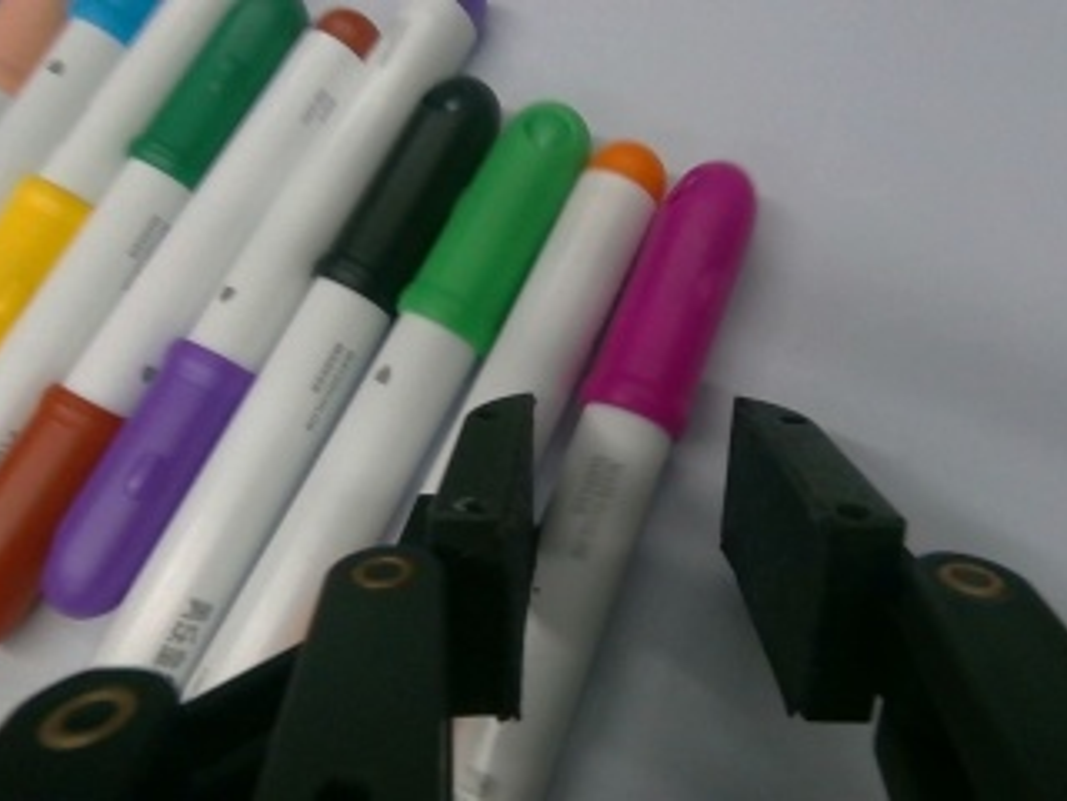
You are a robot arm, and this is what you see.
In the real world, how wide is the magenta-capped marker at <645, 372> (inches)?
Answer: 0.6 in.
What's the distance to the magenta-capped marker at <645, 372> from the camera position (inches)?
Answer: 4.4 in.
